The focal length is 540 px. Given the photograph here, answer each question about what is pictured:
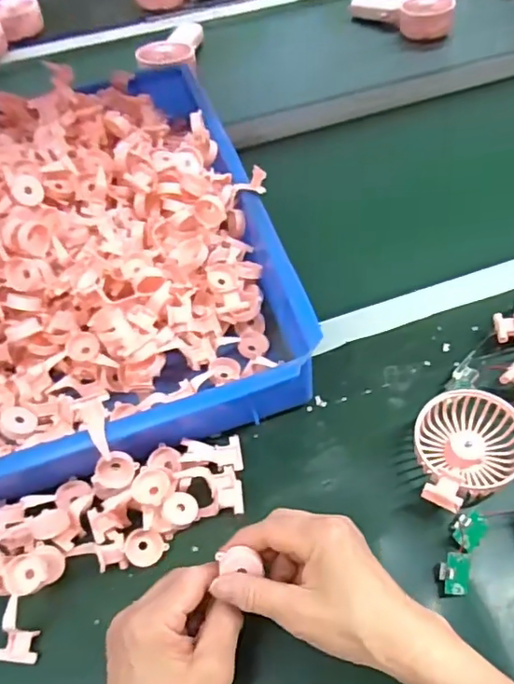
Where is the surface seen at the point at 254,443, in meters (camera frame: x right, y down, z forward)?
(-0.001, 0.091, 0.470)

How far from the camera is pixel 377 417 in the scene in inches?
18.69

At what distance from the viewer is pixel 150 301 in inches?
19.86

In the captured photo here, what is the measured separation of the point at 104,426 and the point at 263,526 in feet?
0.499

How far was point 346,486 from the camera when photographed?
1.420 ft

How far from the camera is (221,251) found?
1.853 feet

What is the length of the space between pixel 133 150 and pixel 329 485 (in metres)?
0.381

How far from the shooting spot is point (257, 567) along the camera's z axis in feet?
1.125

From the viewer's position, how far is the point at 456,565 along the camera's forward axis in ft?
1.227

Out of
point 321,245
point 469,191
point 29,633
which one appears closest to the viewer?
point 29,633

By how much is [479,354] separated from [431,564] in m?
0.208

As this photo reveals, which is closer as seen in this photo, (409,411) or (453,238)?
(409,411)

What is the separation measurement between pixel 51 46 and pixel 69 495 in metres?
0.852

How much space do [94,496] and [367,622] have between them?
10.03 inches

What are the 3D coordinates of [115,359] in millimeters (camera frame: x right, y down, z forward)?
(-124, 19, 496)

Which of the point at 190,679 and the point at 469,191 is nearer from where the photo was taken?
the point at 190,679

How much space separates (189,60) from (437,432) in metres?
0.705

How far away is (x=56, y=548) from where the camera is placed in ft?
1.368

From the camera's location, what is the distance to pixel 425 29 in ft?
3.063

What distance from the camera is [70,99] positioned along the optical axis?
605 millimetres

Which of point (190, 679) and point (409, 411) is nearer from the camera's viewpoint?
point (190, 679)

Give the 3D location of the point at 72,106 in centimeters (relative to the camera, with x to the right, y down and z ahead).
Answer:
(-18.4, -23.3, 60.7)

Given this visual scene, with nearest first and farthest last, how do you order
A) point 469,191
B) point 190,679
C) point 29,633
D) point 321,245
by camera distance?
point 190,679
point 29,633
point 469,191
point 321,245
